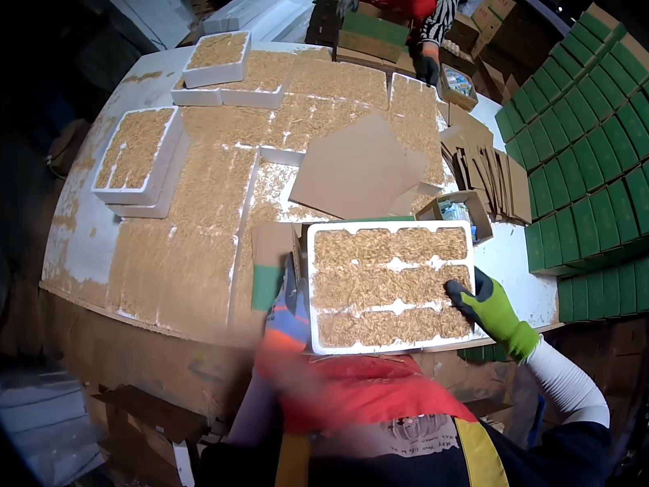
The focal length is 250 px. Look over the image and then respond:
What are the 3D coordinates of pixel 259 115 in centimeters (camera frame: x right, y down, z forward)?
(-19.4, -37.2, 63.9)

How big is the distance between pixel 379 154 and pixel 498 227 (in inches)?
20.57

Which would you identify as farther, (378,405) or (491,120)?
(491,120)

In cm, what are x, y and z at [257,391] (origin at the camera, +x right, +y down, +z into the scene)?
(-9.5, 20.3, 29.1)

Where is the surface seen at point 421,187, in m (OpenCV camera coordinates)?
(0.300, -0.174, 0.719)

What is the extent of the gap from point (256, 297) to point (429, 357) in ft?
4.103

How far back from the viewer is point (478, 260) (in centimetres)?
69.7

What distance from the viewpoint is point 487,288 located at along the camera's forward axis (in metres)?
0.298

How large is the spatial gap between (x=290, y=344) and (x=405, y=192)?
52.7cm

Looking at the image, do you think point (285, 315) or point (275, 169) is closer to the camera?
point (285, 315)

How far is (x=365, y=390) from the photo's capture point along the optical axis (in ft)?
0.797

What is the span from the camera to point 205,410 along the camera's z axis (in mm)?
1044

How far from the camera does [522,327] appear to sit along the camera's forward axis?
0.800 feet

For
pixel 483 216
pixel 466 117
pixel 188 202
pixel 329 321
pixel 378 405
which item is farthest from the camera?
pixel 466 117

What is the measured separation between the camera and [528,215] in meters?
0.723

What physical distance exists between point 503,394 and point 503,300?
1.861 m

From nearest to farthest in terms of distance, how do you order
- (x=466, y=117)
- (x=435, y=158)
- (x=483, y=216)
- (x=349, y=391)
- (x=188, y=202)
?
(x=349, y=391), (x=188, y=202), (x=483, y=216), (x=435, y=158), (x=466, y=117)

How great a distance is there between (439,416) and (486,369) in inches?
63.86

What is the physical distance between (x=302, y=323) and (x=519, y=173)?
963mm

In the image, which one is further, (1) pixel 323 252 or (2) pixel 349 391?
(1) pixel 323 252

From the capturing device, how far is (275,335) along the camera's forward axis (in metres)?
0.327

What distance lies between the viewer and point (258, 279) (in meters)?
0.533

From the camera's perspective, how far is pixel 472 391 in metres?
1.314
